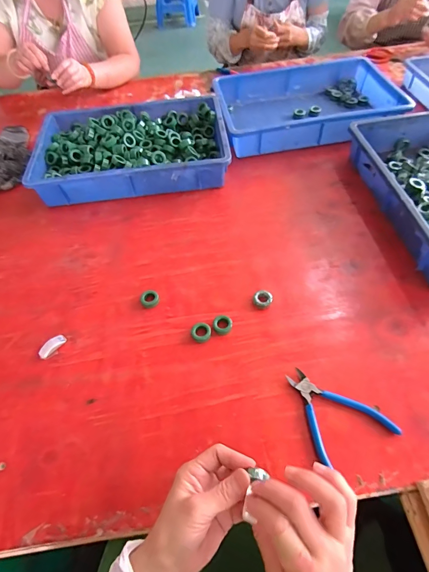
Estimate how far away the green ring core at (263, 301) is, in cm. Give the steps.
Endpoints: (252, 300), (272, 300)
Physical size: about 3.5 cm
Size in the image = 272 - 252 = 20 px
Focal length: about 320 px
Depth = focal length * physical size / size in the image = 320 * 3.5 / 20 = 56.0 cm
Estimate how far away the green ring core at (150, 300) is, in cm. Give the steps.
Endpoints: (139, 299), (159, 299)
Physical size: about 3.4 cm
Size in the image = 159 - 139 = 20 px
Depth = focal length * physical size / size in the image = 320 * 3.4 / 20 = 54.4 cm
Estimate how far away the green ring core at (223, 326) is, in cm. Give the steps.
Endpoints: (222, 315), (222, 335)
Physical size: about 3.3 cm
Size in the image = 335 - 315 = 20 px
Depth = focal length * physical size / size in the image = 320 * 3.3 / 20 = 52.8 cm
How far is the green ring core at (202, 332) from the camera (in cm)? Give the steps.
Endpoints: (190, 332), (211, 332)
Physical size: about 3.4 cm
Size in the image = 211 - 190 = 21 px
Depth = focal length * physical size / size in the image = 320 * 3.4 / 21 = 51.8 cm
